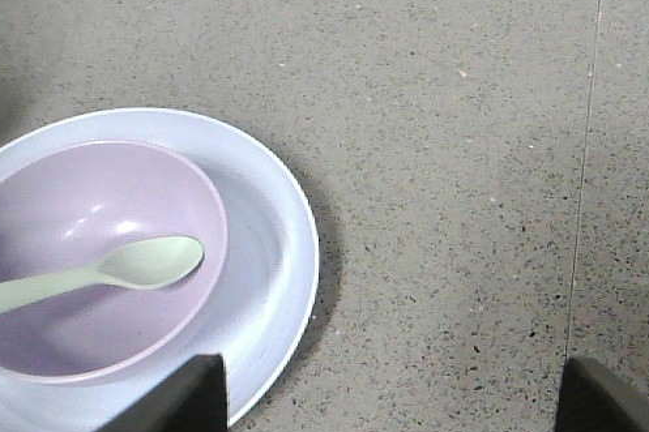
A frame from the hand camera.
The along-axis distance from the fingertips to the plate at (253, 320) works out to 0.205 meters.
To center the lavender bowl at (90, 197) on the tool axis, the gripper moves 0.171 meters left and 0.037 meters down.
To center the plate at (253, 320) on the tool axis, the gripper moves 0.075 meters left and 0.092 meters down.
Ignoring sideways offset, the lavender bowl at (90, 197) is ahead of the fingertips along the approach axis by 0.249 meters.
